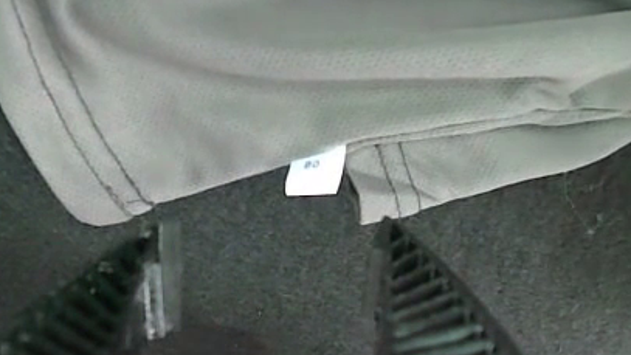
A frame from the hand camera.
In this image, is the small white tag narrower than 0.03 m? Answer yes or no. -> yes
